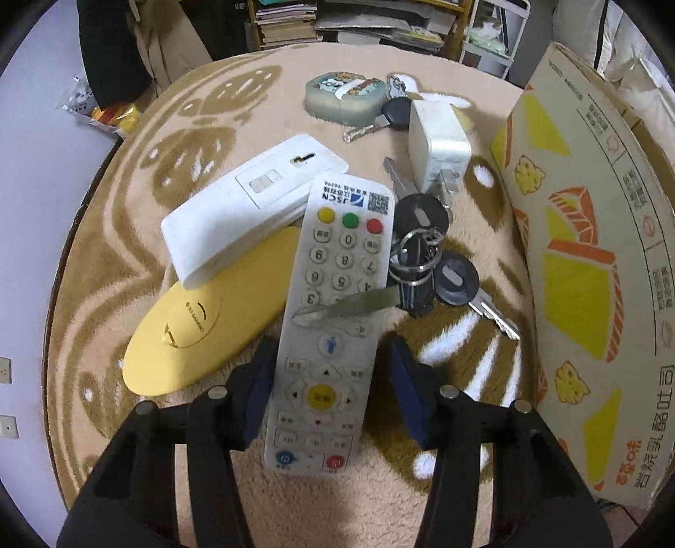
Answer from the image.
**Checking: how far is the white remote control at (338,295) from my camera right now in cm? Tell me briefly.**
11.1 cm from the camera.

**How far from the camera would you say the black-headed key at (380,120) is in cm? Tell me briefly.**
I'd say 16.5 cm.

**which is nearer, the white case at (249,207) or the grey-green tin at (346,97)
Tell me briefly.**
The white case, it seems.

**For this image, is the beige patterned rug at (127,261) less than 10 cm away from the camera? Write 1 for yes and 0 for no.**
0

**What's the depth to the spot at pixel (419,314) in cm? Tell me briefly.**
Roughly 12.3 cm from the viewpoint.

**What distance is the yellow oval case at (207,321) from the camera at in cm? Tell me briefly.**
The depth is 12.0 cm.

